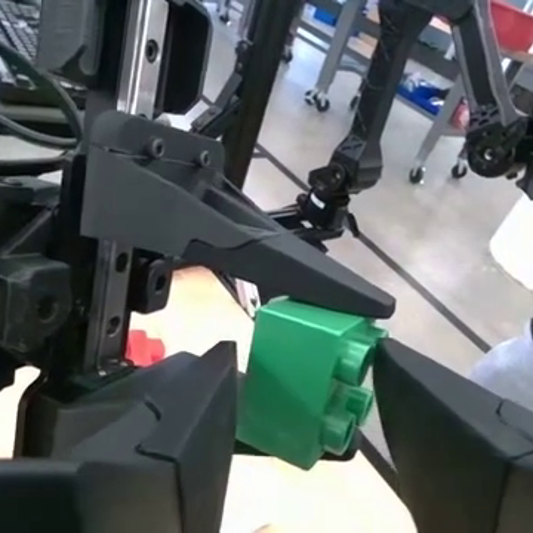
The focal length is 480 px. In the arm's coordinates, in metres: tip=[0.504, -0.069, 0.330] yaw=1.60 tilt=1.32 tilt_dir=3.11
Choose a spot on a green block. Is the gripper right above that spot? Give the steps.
Green block: at (307, 376)
Where the gripper would land: (303, 355)
Offset right in the picture ~ 0.000 m
Offset up in the picture ~ -0.008 m
Picture right, in the arm's axes = (cos(yaw), sin(yaw)) = (cos(1.60), sin(1.60)) = (-0.029, 1.000)
Picture up, in the arm's axes = (-sin(yaw), cos(yaw)) = (-1.000, -0.029)
Move = offset right * picture right + offset up * picture up = 0.000 * (-0.029, 1.000) + (-0.008) * (-1.000, -0.029) = (0.008, 0.000) m
Goal = tip + move = (0.504, -0.069) + (0.008, 0.000) = (0.512, -0.069) m
Distance to move = sqrt(0.008**2 + 0.000**2) = 0.008 m
Lined up (within 0.02 m)? 0.008 < 0.02, so yes
